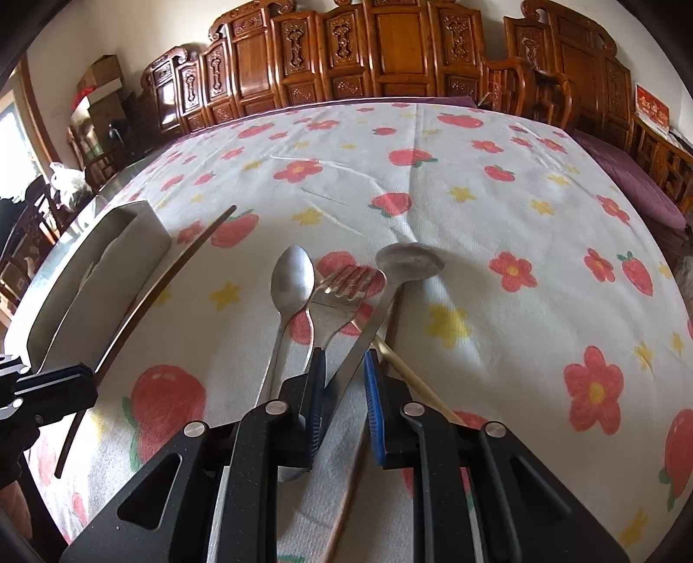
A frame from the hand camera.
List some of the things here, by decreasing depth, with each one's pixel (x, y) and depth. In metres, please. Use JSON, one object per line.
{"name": "purple seat cushion", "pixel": [466, 101], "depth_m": 0.731}
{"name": "metal spoon", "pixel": [400, 263], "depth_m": 0.163}
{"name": "metal spoon", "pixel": [293, 281], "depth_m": 0.161}
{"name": "metal fork", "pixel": [335, 302], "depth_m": 0.150}
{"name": "wooden chopstick", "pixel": [429, 397], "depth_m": 0.117}

